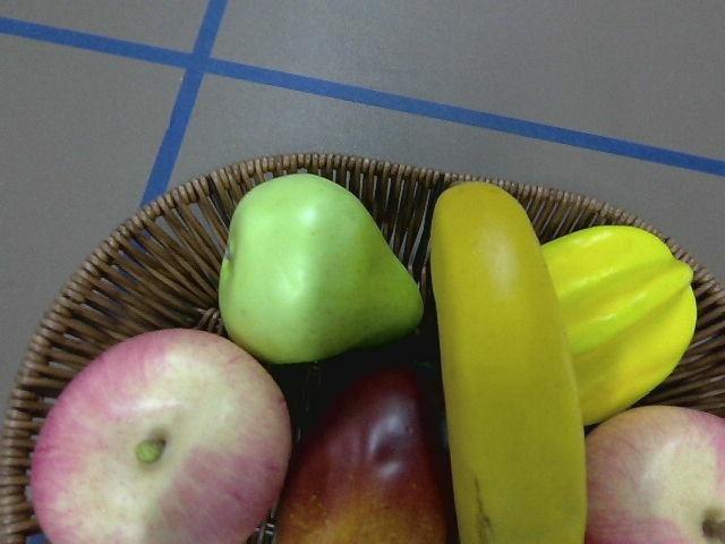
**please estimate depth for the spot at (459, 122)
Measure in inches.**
11.4 inches

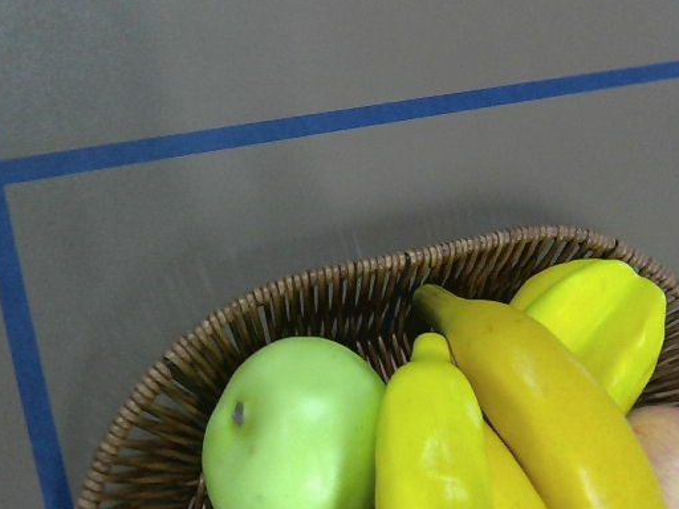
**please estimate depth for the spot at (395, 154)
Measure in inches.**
11.7 inches

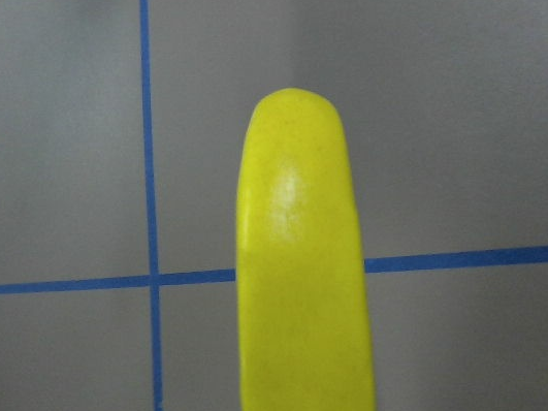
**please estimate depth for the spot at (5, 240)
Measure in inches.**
20.2 inches

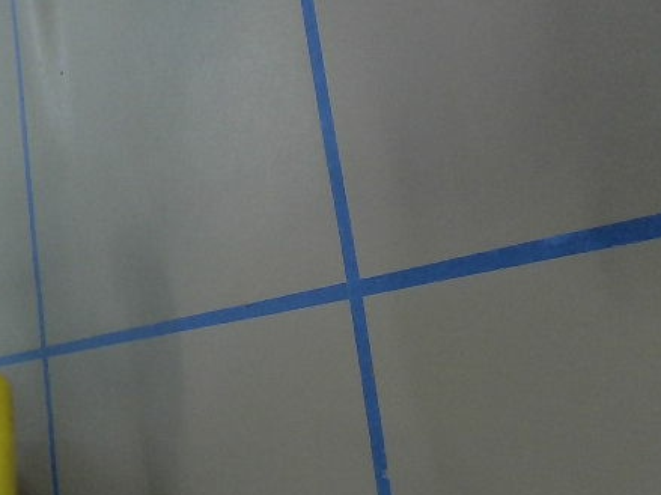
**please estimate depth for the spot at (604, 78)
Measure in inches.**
11.8 inches

